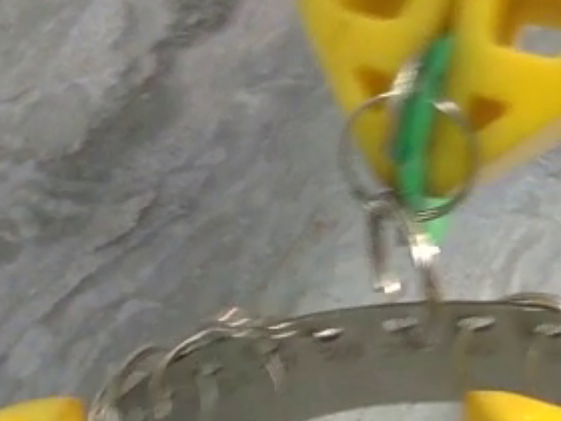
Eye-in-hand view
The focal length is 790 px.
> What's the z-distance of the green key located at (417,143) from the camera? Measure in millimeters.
100 millimeters, roughly.
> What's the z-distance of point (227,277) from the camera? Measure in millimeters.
329 millimeters, roughly.
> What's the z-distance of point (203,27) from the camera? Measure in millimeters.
463 millimeters, roughly.
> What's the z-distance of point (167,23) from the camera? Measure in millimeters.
472 millimeters, roughly.
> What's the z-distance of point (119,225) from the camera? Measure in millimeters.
358 millimeters, roughly.
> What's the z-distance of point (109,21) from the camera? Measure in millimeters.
484 millimeters, roughly.
